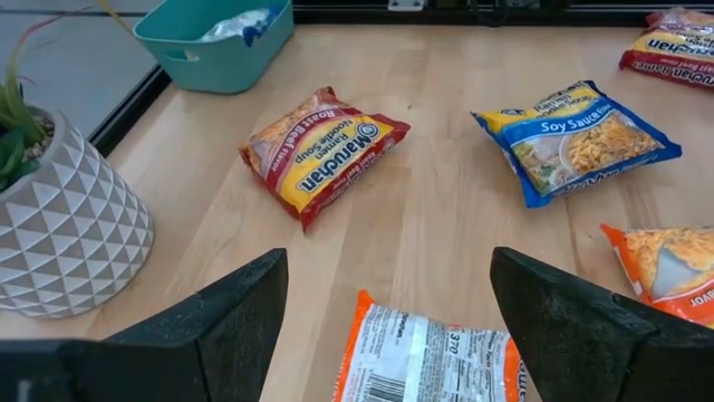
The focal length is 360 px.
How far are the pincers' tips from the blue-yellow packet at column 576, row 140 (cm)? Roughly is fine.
Distance is 27 cm.
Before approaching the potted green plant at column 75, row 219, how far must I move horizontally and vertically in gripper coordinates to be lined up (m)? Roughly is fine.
It's 0.21 m left and 0.04 m down.
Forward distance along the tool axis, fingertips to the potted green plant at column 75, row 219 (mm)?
131 mm from the fingertips.
